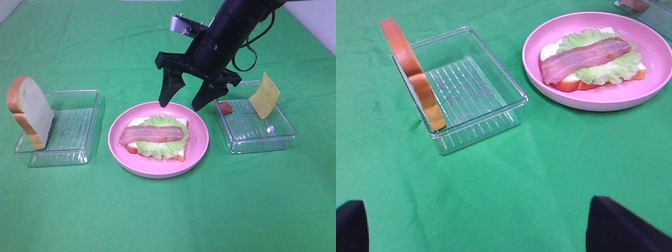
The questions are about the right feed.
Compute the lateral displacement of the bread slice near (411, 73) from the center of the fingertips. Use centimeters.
left: 7.0 cm
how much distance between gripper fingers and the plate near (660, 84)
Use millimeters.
432 mm
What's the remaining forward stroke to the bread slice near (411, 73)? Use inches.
11.5 in
